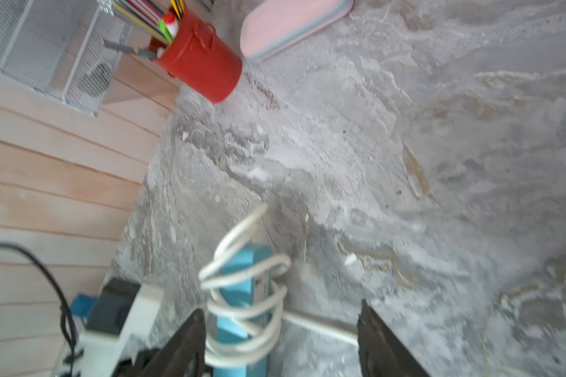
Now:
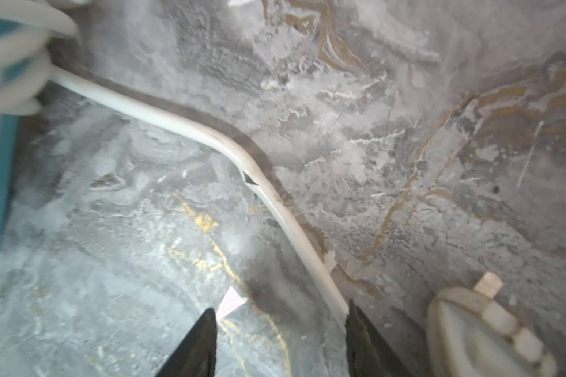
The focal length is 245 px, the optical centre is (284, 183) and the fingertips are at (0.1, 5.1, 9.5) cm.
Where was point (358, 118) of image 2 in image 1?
[433, 316]
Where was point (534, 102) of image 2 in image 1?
[549, 292]
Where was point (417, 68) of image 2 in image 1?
[457, 281]
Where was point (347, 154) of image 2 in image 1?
[434, 341]
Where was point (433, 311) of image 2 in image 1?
out of view
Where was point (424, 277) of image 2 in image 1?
out of view
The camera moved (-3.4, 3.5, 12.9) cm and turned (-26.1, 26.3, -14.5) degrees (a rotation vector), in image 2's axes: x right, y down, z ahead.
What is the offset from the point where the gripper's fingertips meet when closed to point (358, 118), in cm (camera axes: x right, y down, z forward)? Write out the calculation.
Match in image 1: (433, 316)
Lens distortion: small, but non-square pixels can throw off triangulation
Depth by eye ≈ 10.6 cm
Right of the camera ≈ 3.2 cm
Down from the camera ≈ -2.6 cm
Offset = (right, down, depth) - fingertips = (3.2, -2.6, 10.6) - (0.1, 5.1, 9.5) = (3.1, -7.7, 1.1) cm
If I closed now, would that point be between the fingertips? no
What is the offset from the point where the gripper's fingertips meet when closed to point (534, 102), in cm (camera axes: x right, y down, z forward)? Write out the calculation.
Match in image 1: (549, 292)
Lens distortion: small
With the camera's turn undone = (549, 292) rotated by (26.1, -26.3, 14.5) degrees = (354, 192)
Shift in x = 354 - 534 = -180 px
Pixels from centre = 354 - 284 = 70 px
Depth = (focal length × move right - pixels from centre × move ahead) / shift = (245 × (-3.4) - 70 × 12.9) / (-180) = (-833 - 903) / (-180) = -1736 / (-180) = 9.6 cm
Right of the camera ≈ 9.8 cm
Down from the camera ≈ -3.0 cm
Offset = (right, down, depth) - fingertips = (9.8, -3.0, 9.6) - (0.1, 5.1, 9.5) = (9.7, -8.1, 0.1) cm
If I closed now, would that point be between the fingertips? no
